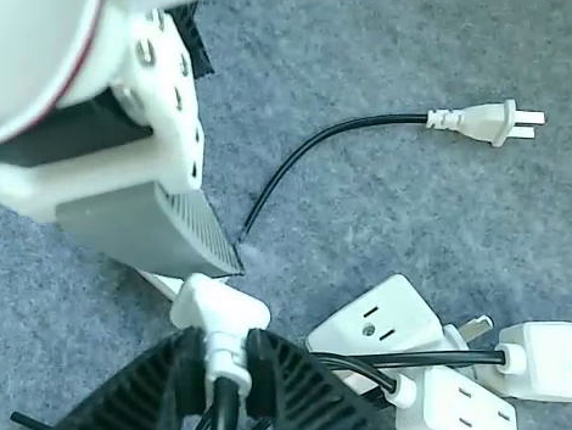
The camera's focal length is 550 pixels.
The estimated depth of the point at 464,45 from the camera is 30.2 centimetres.
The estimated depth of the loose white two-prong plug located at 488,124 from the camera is 27.5 centimetres.
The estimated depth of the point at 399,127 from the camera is 28.0 centimetres.
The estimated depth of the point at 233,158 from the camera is 26.2 centimetres.
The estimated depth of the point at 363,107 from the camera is 28.1 centimetres.
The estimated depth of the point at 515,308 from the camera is 25.6 centimetres.
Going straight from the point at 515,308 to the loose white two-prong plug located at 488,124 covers 9.0 centimetres.
